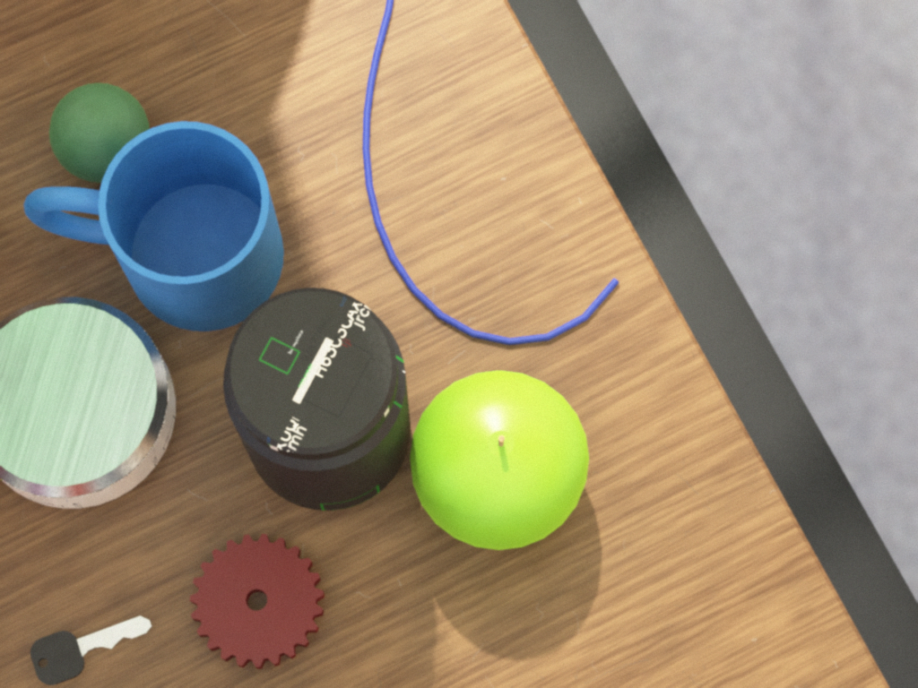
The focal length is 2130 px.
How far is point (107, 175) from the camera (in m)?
0.857
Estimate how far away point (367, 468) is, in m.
0.833
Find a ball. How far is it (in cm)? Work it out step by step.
Position in the image: (94, 128)
Edges: (61, 163), (125, 91)
Span in the image = sqrt((125 - 61)^2 + (163 - 91)^2) = 96 px
Physical span ≈ 4.1 cm
Depth = focal length * physical span / span in the image = 2130 * 4.1 / 96 = 91.0 cm
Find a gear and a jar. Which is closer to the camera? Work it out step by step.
Gear: at (246, 580), depth ≈ 88.4 cm
Jar: at (318, 398), depth ≈ 79.3 cm
Comparison: 79.3 < 88.4
Closer: jar
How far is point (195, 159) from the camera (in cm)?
90.0
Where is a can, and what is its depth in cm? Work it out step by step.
Position in the image: (80, 402)
Edges: (87, 299), (87, 506)
Span in the image = 506 - 299 = 207 px
Physical span ≈ 8.6 cm
Depth = focal length * physical span / span in the image = 2130 * 8.6 / 207 = 88.5 cm
